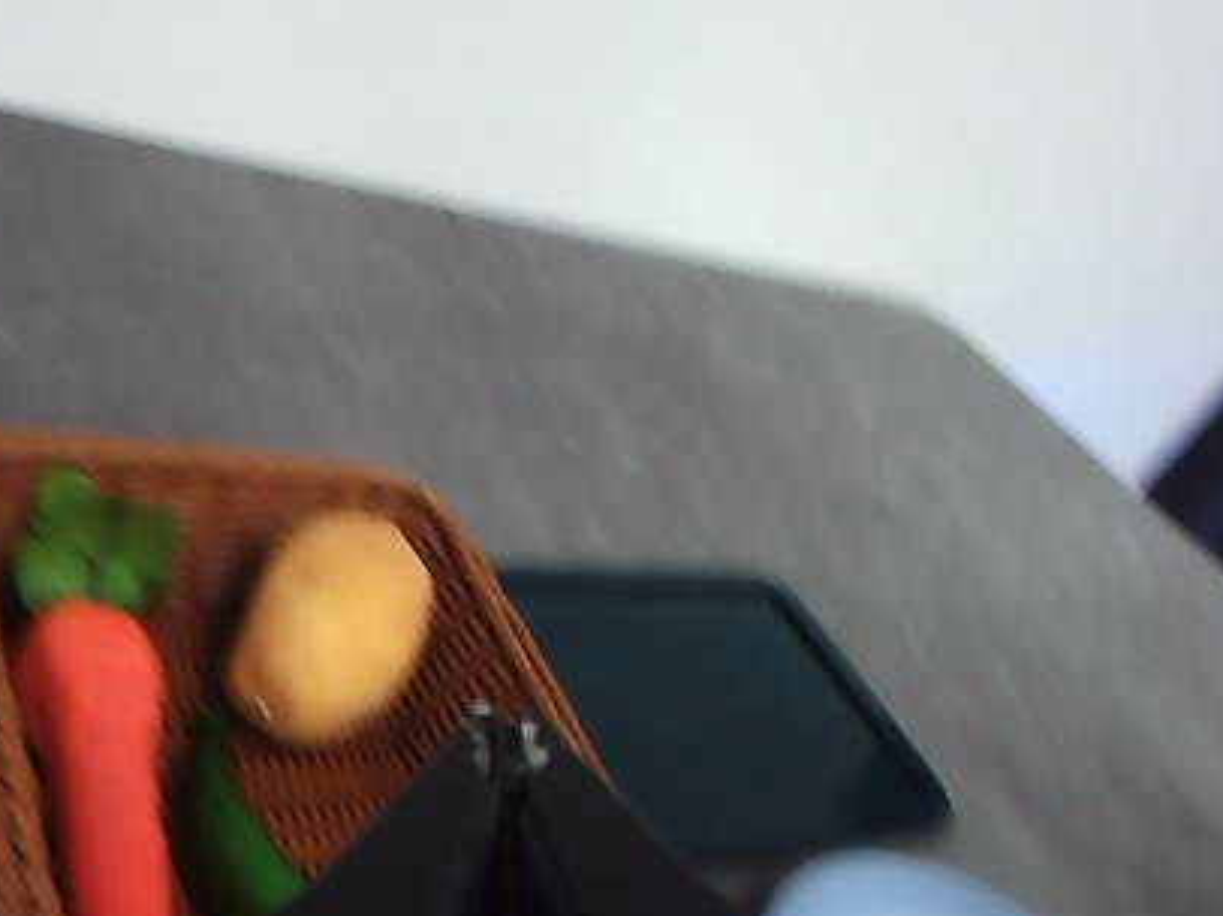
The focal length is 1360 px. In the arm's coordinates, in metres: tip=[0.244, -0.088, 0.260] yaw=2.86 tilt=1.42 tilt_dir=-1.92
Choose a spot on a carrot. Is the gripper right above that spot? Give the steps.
Carrot: at (97, 778)
Spot straight below the gripper: below the picture
Gap right in the picture ~ -0.032 m
Gap up in the picture ~ 0.184 m
Picture right, in the arm's axes = (cos(yaw), sin(yaw)) = (cos(2.86), sin(2.86)) = (-0.961, 0.278)
Picture up, in the arm's axes = (-sin(yaw), cos(yaw)) = (-0.278, -0.961)
Move = gap right * picture right + gap up * picture up = -0.032 * (-0.961, 0.278) + 0.184 * (-0.278, -0.961) = (-0.020, -0.186) m
Target = tip + move = (0.244, -0.088) + (-0.020, -0.186) = (0.224, -0.274) m
Length of the move = sqrt((-0.020)**2 + (-0.186)**2) = 0.187 m
Lined up (within 0.02 m)? 0.187 >= 0.02, so no
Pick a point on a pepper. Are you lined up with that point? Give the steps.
Pepper: at (233, 830)
Spot straight below the gripper: below the picture
Gap right in the picture ~ 0.008 m
Gap up in the picture ~ 0.187 m
Picture right, in the arm's axes = (cos(yaw), sin(yaw)) = (cos(2.86), sin(2.86)) = (-0.961, 0.278)
Picture up, in the arm's axes = (-sin(yaw), cos(yaw)) = (-0.278, -0.961)
Move = gap right * picture right + gap up * picture up = 0.008 * (-0.961, 0.278) + 0.187 * (-0.278, -0.961) = (-0.060, -0.177) m
Target = tip + move = (0.244, -0.088) + (-0.060, -0.177) = (0.184, -0.265) m
Length of the move = sqrt((-0.060)**2 + (-0.177)**2) = 0.187 m
Lined up (within 0.02 m)? 0.187 >= 0.02, so no
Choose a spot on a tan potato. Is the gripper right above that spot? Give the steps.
Tan potato: at (329, 625)
Spot straight below the gripper: below the picture
Gap right in the picture ~ 0.018 m
Gap up in the picture ~ 0.249 m
Picture right, in the arm's axes = (cos(yaw), sin(yaw)) = (cos(2.86), sin(2.86)) = (-0.961, 0.278)
Picture up, in the arm's axes = (-sin(yaw), cos(yaw)) = (-0.278, -0.961)
Move = gap right * picture right + gap up * picture up = 0.018 * (-0.961, 0.278) + 0.249 * (-0.278, -0.961) = (-0.087, -0.234) m
Target = tip + move = (0.244, -0.088) + (-0.087, -0.234) = (0.157, -0.322) m
Length of the move = sqrt((-0.087)**2 + (-0.234)**2) = 0.250 m
Lined up (within 0.02 m)? 0.250 >= 0.02, so no
